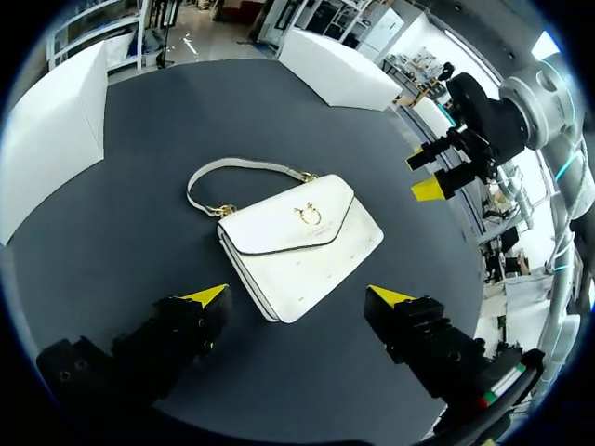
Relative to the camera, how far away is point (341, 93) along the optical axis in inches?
18.51

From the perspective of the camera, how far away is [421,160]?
0.252 meters

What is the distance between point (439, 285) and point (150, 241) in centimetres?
61.6

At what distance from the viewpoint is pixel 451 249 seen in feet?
1.645

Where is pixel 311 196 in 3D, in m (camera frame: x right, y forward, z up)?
(0.020, 0.266, 0.034)

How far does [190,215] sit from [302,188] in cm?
15.9

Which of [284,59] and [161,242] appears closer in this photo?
[161,242]

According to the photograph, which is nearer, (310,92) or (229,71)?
(229,71)

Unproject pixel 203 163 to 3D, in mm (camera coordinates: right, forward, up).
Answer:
(-148, 277, 93)

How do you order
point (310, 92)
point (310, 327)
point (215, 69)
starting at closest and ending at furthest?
point (310, 327), point (215, 69), point (310, 92)

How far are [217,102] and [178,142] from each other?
14.5cm

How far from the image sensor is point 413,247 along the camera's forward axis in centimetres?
40.5

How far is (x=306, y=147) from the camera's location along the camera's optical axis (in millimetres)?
386

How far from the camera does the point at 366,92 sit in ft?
1.644

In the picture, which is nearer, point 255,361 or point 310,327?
point 255,361

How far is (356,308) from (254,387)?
0.639 feet

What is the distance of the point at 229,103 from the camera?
1.170 feet

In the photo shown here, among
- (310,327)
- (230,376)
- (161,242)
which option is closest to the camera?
(230,376)

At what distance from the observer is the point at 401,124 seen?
766 mm

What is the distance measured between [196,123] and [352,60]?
52.9cm

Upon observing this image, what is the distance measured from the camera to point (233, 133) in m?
0.325

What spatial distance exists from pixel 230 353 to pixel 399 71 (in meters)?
5.898

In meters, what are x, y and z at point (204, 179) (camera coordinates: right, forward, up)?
(-0.138, 0.268, 0.063)
